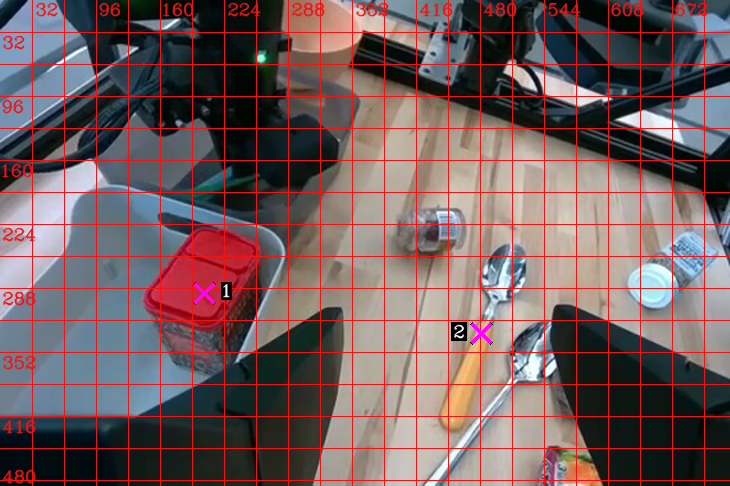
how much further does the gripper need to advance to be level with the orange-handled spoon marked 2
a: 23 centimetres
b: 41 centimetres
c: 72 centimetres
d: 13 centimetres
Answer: a
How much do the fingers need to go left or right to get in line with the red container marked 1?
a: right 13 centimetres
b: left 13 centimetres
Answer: b
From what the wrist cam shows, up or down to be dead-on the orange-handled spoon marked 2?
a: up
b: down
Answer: b
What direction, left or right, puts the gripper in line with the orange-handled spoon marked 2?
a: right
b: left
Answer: a
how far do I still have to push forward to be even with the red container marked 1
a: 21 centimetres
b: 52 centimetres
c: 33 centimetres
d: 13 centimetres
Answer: d
